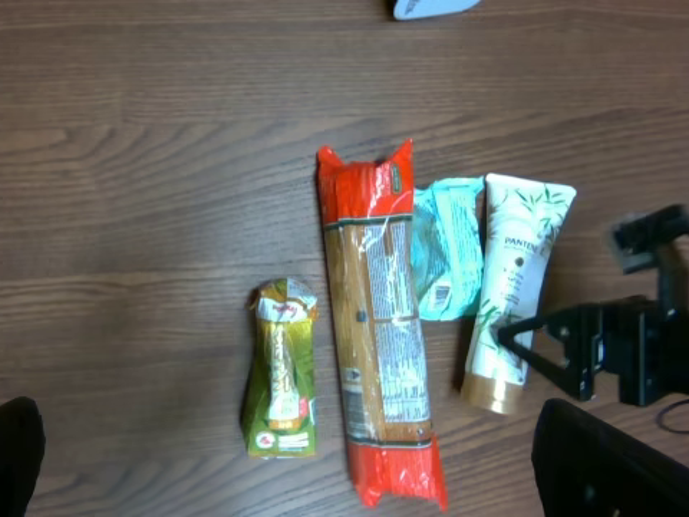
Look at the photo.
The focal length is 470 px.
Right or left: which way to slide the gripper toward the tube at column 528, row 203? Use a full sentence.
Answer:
Compared with the jaws, the tube at column 528, row 203 is off to the right.
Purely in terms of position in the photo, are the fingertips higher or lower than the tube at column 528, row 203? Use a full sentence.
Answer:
In the photo, the fingertips appear lower than the tube at column 528, row 203.
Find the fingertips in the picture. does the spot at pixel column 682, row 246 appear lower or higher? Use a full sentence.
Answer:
In the picture, the spot at pixel column 682, row 246 appears higher than the fingertips.
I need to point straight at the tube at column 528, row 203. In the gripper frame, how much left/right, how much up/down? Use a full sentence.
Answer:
The alignment correction needed for the tube at column 528, row 203 in the tool frame is 22.1 centimetres right and 6.4 centimetres down.
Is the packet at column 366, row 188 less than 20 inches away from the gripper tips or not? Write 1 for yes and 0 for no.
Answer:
1
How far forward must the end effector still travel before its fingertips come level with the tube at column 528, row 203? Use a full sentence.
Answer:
Only counting the approach direction, the tube at column 528, row 203 is forward of the fingertip plane by 32.4 centimetres.
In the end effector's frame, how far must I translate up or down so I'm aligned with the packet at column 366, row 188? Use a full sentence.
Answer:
The up/down move of the end effector in its own frame that lines it up with the packet at column 366, row 188 is 4.0 centimetres down.
